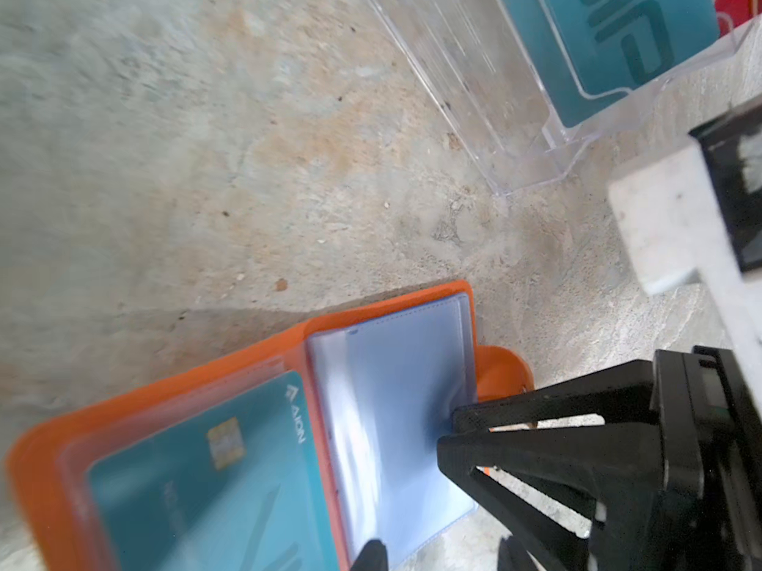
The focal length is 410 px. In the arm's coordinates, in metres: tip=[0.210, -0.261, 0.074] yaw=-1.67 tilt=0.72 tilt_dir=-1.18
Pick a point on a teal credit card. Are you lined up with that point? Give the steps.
Teal credit card: at (211, 505)
Going straight down, the gripper lands at: (329, 461)
Error right in the picture ~ -0.037 m
Error up in the picture ~ 0.002 m
Picture right, in the arm's axes = (cos(yaw), sin(yaw)) = (cos(-1.67), sin(-1.67)) = (-0.099, -0.995)
Picture up, in the arm's axes = (-sin(yaw), cos(yaw)) = (0.995, -0.099)
Move = error right * picture right + error up * picture up = -0.037 * (-0.099, -0.995) + 0.002 * (0.995, -0.099) = (0.006, 0.037) m
Target = tip + move = (0.210, -0.261) + (0.006, 0.037) = (0.216, -0.224) m
Length of the move = sqrt(0.006**2 + 0.037**2) = 0.037 m
Lined up (within 0.02 m)? 0.037 >= 0.02, so no
